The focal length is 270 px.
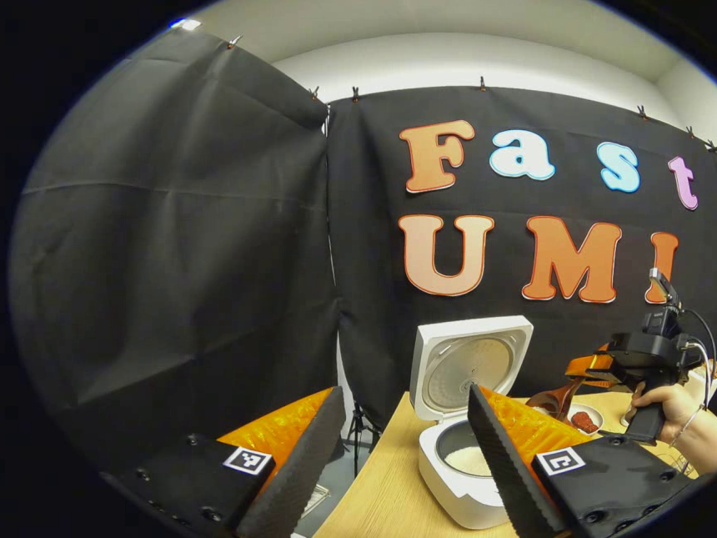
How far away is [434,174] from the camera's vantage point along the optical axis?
873mm

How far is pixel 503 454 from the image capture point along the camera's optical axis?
0.07 m

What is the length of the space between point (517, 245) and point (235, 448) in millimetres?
897

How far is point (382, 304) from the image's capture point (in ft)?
3.38

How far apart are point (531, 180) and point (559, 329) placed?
596 millimetres

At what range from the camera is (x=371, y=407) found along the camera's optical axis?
107.2cm

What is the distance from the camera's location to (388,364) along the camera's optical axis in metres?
1.04

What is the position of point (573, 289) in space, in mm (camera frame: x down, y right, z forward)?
(73, 697, 662)

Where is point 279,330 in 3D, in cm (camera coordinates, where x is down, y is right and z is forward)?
(21.3, -25.1, 78.6)

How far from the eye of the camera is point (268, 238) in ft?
2.52

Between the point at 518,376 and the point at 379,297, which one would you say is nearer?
the point at 518,376

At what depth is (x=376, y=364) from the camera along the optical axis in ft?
3.45

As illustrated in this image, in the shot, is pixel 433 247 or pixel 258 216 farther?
pixel 433 247

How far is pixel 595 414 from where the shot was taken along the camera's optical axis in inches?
16.54

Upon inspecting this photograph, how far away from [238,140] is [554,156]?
1.03 meters

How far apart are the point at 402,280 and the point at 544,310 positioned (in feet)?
1.74

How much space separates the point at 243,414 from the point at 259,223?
616mm

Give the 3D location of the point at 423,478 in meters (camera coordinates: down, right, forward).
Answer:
(0.491, 0.108, 0.374)

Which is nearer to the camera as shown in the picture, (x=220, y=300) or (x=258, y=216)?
(x=220, y=300)

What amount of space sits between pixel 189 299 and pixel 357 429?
108.3 centimetres

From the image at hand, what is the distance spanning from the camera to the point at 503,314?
0.78 metres
